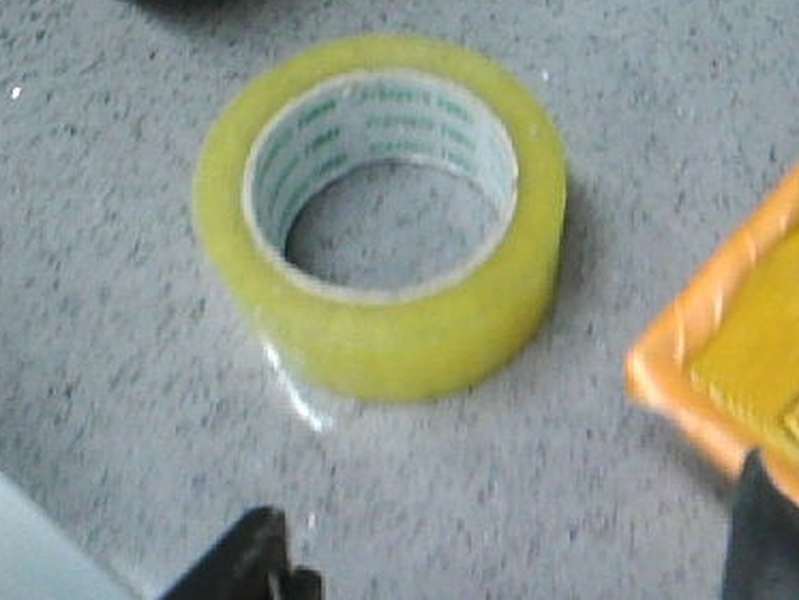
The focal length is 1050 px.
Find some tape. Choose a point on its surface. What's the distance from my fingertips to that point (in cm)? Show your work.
Where the fingertips would meet: pixel (521, 577), depth ≈ 11.7 cm
Tape: pixel (356, 103), depth ≈ 34.1 cm
Forward = object depth - fingertip depth = 34.1 - 11.7 = 22.4 cm
Right of the fingertips ≈ -4.8 cm
Down from the fingertips ≈ -9.1 cm
Distance = √(forward² + right² + down²) = √(22.4² + (-4.8)² + (-9.1)²) = 24.6 cm
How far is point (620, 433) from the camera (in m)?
0.329
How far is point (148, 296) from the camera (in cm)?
35.0
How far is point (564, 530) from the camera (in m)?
0.315
